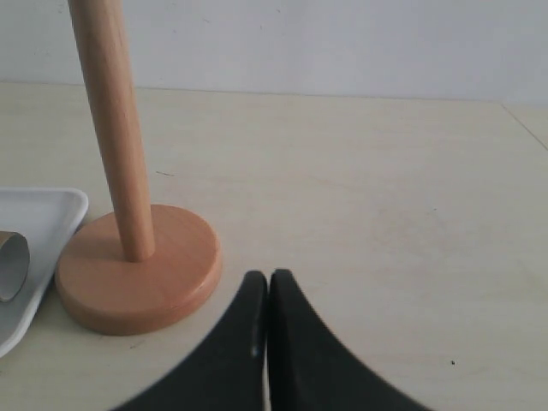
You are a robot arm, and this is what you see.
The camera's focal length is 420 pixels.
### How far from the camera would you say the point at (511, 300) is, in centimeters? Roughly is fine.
34 cm

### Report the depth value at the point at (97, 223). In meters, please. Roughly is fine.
0.37 m

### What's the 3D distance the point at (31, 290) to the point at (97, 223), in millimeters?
73 mm

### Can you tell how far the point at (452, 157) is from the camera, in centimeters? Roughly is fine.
52 cm

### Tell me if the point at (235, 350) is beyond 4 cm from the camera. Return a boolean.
true

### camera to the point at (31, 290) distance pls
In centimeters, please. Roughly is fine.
33 cm

